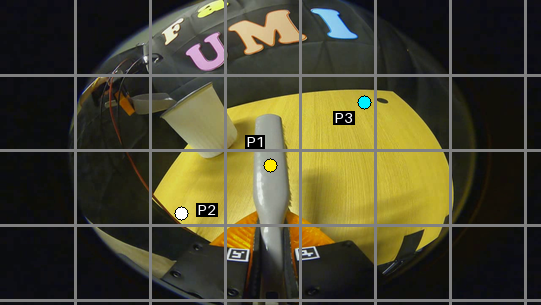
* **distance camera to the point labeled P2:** 277 mm
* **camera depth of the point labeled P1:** 118 mm
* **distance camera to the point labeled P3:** 324 mm
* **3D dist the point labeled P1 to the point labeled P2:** 297 mm
